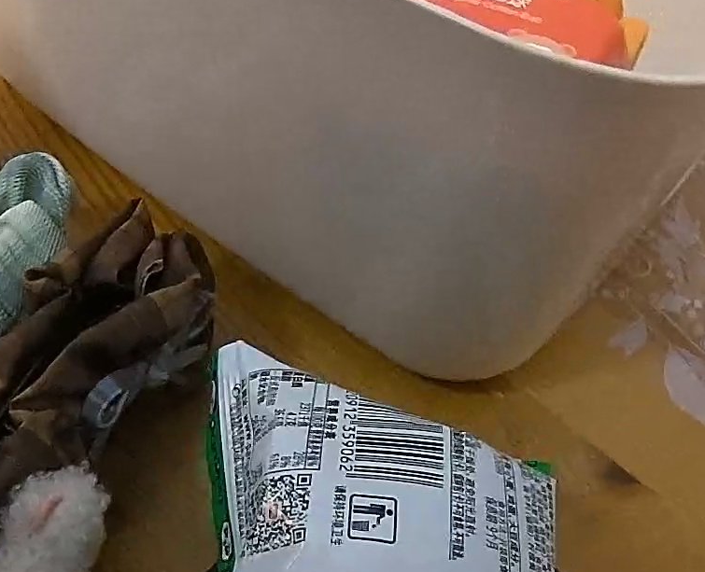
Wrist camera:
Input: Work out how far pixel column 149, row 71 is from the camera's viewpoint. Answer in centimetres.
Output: Roughly 17.1 centimetres.
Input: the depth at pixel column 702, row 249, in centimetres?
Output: Roughly 25.7 centimetres.
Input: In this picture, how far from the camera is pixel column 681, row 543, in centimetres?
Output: Roughly 18.2 centimetres.
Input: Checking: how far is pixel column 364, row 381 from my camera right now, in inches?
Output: Roughly 8.1 inches.
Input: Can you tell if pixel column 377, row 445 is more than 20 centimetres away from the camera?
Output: No.
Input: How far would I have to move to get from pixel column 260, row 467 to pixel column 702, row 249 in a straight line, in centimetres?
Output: Roughly 21.7 centimetres.
